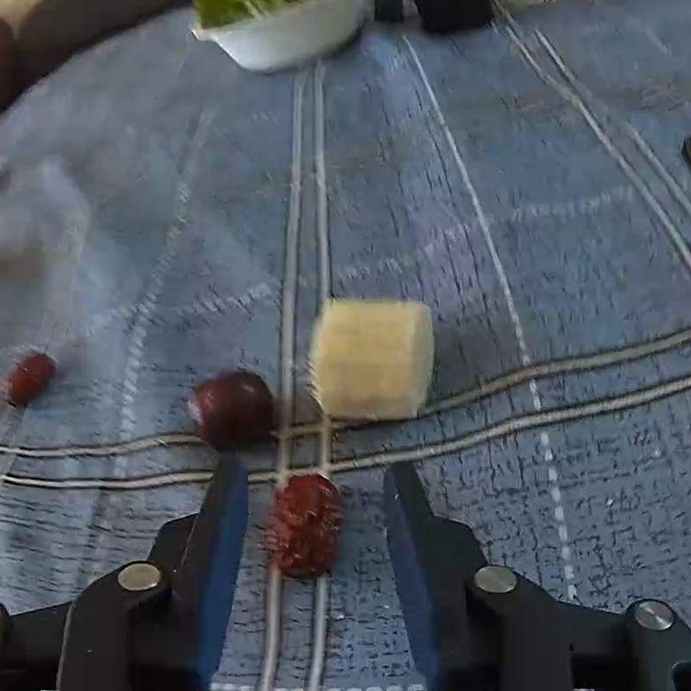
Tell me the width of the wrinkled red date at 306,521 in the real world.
For the wrinkled red date at 306,521, the width is 0.8 inches.
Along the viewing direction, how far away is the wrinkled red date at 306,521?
The camera depth at the wrinkled red date at 306,521 is 5.8 inches.
